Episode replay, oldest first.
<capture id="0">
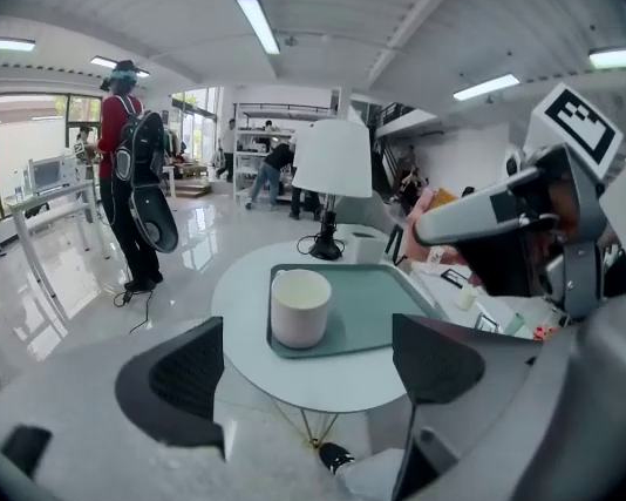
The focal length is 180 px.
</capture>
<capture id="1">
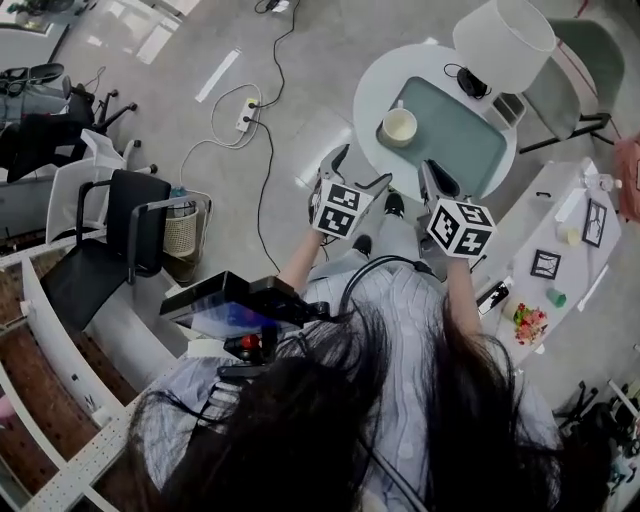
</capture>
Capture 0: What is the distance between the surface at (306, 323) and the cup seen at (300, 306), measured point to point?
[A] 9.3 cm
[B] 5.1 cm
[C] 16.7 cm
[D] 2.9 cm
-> [D] 2.9 cm
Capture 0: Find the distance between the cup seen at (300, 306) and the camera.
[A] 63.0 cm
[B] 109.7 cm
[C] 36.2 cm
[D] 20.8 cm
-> [D] 20.8 cm
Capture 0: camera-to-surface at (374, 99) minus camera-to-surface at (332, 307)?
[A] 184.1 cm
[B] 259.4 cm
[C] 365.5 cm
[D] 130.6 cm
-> [B] 259.4 cm
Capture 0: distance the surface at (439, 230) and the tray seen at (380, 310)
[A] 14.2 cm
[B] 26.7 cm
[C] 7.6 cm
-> [B] 26.7 cm
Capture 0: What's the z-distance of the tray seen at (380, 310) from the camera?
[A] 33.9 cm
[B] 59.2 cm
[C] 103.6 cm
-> [A] 33.9 cm
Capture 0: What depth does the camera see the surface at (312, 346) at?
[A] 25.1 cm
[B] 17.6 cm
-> [A] 25.1 cm
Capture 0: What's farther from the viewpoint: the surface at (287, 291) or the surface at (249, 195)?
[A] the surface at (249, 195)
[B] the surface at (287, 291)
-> [A] the surface at (249, 195)
